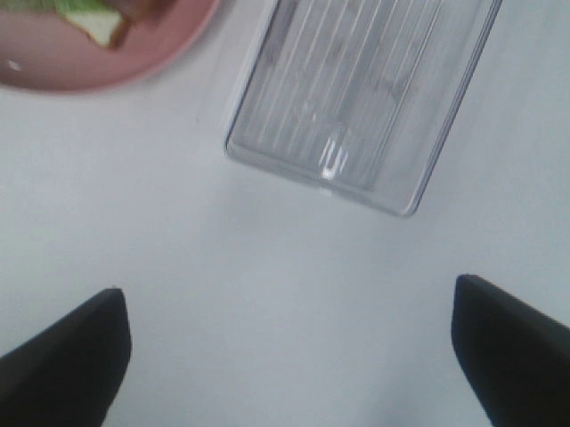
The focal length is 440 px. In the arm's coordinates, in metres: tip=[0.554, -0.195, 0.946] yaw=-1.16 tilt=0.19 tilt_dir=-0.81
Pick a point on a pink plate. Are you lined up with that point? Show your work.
Pink plate: at (46, 55)
Going straight down, the gripper lands at: (226, 156)
Offset right in the picture ≈ -0.107 m
Offset up in the picture ≈ 0.065 m
Picture right, in the arm's axes = (cos(yaw), sin(yaw)) = (cos(-1.16), sin(-1.16)) = (0.399, -0.917)
Picture up, in the arm's axes = (-sin(yaw), cos(yaw)) = (0.917, 0.399)
Move = offset right × picture right + offset up × picture up = -0.107 × (0.399, -0.917) + 0.065 × (0.917, 0.399) = (0.017, 0.124) m
Target = tip + move = (0.554, -0.195) + (0.017, 0.124) = (0.571, -0.071) m
Distance to move = √(0.017² + 0.124²) = 0.125 m
Lined up (within 0.02 m)? 0.125 ≥ 0.02, so no
